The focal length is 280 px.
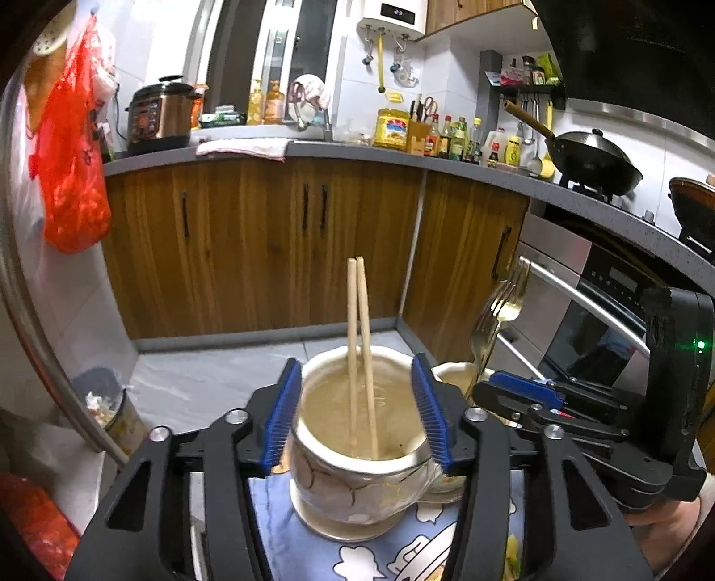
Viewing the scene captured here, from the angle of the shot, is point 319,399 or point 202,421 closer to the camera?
point 319,399

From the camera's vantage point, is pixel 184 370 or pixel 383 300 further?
pixel 383 300

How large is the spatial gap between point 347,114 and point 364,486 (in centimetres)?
149.6

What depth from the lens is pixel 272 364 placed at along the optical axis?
40.67 inches

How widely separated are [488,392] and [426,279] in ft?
2.937

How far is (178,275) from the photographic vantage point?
823mm

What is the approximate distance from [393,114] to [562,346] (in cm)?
122.6

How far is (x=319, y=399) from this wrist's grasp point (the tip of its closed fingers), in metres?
0.040

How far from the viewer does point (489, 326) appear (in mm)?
197

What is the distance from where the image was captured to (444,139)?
42.24 inches

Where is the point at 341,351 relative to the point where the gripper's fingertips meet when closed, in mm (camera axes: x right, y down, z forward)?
(-9, -2, 31)

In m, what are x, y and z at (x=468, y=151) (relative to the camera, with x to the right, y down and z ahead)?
(0.528, -0.691, 1.115)

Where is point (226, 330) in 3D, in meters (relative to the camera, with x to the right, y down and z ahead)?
(-0.522, 0.139, 1.000)

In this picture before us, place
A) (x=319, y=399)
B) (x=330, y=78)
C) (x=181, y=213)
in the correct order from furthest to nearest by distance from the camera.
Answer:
(x=330, y=78)
(x=181, y=213)
(x=319, y=399)

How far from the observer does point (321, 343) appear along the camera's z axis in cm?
118.0

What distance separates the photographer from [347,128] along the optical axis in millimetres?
1174

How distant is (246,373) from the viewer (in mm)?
965

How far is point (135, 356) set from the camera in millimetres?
868

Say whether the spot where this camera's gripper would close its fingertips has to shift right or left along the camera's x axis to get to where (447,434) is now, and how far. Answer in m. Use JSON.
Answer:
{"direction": "right", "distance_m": 0.028}

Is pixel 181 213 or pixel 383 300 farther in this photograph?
pixel 383 300

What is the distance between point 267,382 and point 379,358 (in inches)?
35.61

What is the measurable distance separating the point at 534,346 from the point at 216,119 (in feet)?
5.223

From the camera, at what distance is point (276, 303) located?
1.017m

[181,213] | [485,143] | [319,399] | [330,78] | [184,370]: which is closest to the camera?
[319,399]

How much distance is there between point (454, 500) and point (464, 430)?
0.184 meters

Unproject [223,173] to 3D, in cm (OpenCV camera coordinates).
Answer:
(-41.7, -37.7, 72.0)

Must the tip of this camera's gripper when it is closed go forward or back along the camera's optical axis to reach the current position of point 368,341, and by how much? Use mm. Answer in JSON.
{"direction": "forward", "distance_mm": 28}
